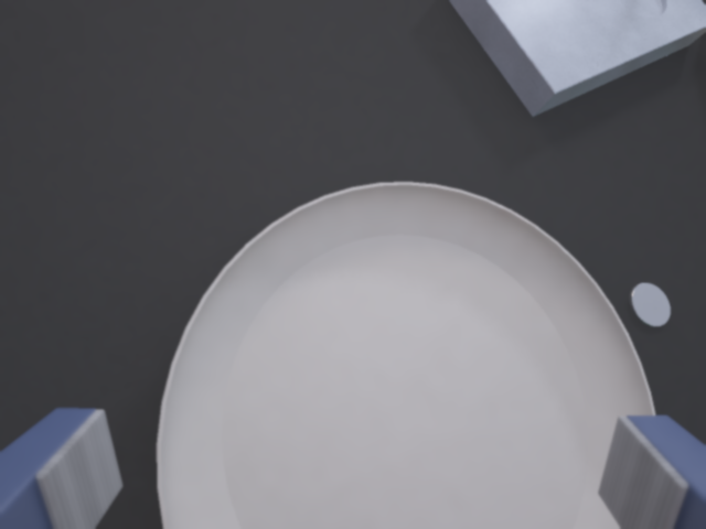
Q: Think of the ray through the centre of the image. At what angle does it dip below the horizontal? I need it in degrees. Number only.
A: 70
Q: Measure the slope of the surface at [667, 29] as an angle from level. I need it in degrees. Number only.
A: 0
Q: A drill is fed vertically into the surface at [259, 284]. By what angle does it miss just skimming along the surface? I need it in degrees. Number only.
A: 60
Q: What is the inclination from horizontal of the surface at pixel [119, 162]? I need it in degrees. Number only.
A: 0
